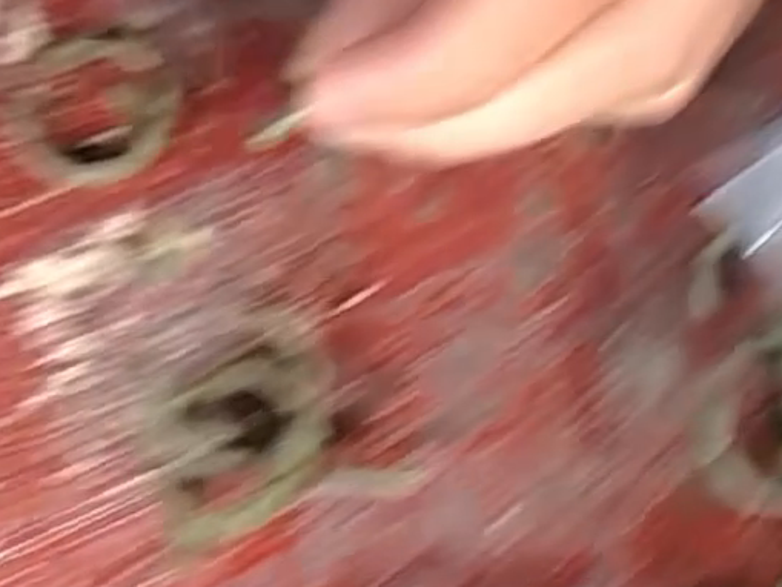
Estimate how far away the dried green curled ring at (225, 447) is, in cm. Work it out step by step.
Opposite edges: (161, 499), (328, 364)
True span ≈ 2.9 cm
Apparent span = √((328 − 161)² + (499 − 364)²) = 215 px
Focal length ≈ 970 px
Distance = focal length × true span ÷ apparent span = 970 × 2.9 ÷ 215 = 13.1 cm
